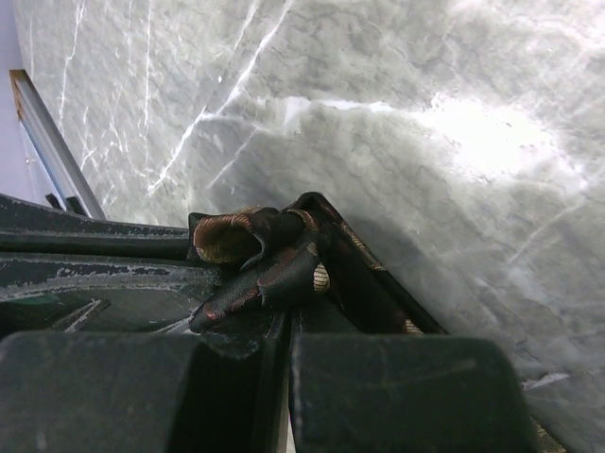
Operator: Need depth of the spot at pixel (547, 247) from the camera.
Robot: ~3.4 inches
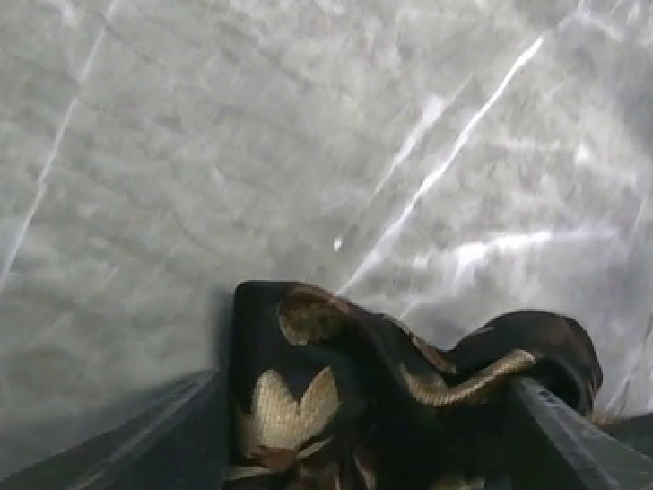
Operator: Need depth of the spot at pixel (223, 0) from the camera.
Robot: ~5.9 inches
